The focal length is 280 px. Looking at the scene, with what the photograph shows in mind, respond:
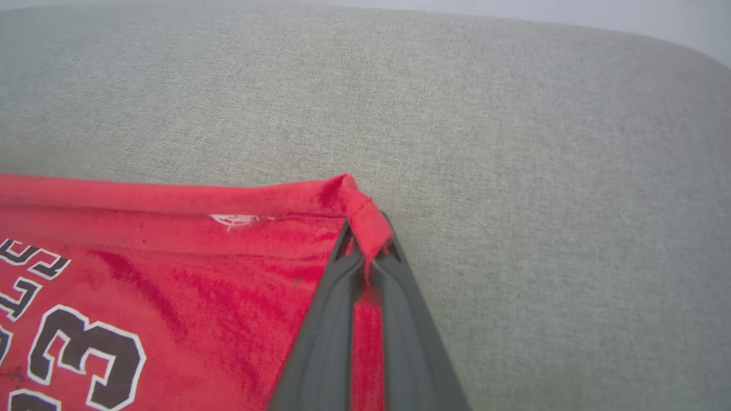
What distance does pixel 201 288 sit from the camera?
165mm

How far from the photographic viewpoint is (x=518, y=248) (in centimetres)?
16.4

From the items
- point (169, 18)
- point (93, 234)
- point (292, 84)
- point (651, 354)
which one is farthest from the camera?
point (169, 18)

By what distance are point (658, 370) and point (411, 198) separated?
0.529 feet

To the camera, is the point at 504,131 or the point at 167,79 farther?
the point at 167,79

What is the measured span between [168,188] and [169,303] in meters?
0.073

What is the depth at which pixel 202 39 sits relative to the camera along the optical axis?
0.277 metres

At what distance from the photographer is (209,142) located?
0.209 meters

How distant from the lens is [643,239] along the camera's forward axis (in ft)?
0.537

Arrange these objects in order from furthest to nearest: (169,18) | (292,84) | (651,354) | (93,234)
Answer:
(169,18) → (292,84) → (93,234) → (651,354)

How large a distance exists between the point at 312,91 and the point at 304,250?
0.447ft

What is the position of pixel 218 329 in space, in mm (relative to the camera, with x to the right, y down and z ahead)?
(-82, 72, 155)

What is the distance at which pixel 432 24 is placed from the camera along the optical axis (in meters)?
0.273

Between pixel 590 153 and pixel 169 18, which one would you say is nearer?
pixel 590 153

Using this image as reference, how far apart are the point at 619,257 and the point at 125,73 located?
420 millimetres

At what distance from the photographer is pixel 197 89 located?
23.7 cm

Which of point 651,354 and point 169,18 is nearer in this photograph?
point 651,354

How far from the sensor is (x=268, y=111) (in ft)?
0.722

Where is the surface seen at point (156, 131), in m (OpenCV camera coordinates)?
(-0.166, -0.057, 0.218)

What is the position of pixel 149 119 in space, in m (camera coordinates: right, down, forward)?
(-0.176, -0.069, 0.224)

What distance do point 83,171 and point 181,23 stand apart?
7.78 inches

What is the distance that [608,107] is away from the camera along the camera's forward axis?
0.210 meters

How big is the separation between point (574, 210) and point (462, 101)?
0.362 ft
